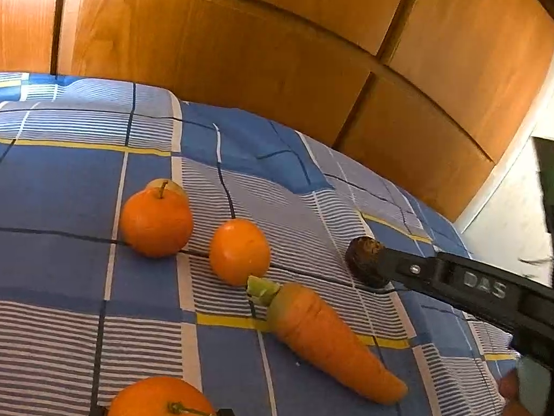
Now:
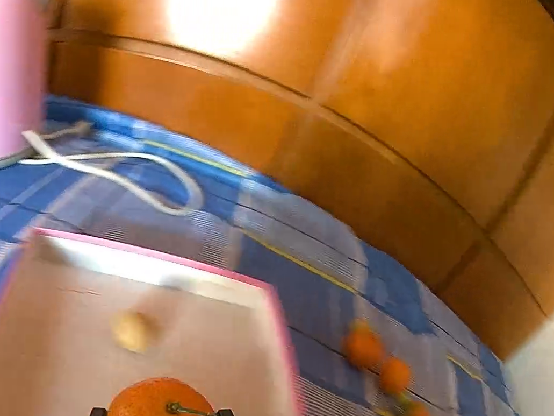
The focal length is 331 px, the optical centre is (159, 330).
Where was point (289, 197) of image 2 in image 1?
[77, 84]
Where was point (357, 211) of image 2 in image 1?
[180, 71]
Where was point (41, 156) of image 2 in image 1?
out of view
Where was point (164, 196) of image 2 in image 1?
out of view
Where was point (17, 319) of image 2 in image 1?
out of view
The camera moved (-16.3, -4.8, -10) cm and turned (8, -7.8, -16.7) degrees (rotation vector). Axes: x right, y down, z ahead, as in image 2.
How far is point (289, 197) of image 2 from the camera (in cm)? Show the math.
Match in image 1: (77, 84)
Lens distortion: too large to triangulate
Estimated depth ≈ 42.8 cm
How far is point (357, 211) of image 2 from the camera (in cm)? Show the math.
Match in image 1: (180, 71)
Lens distortion: too large to triangulate
Estimated depth ≈ 42.3 cm
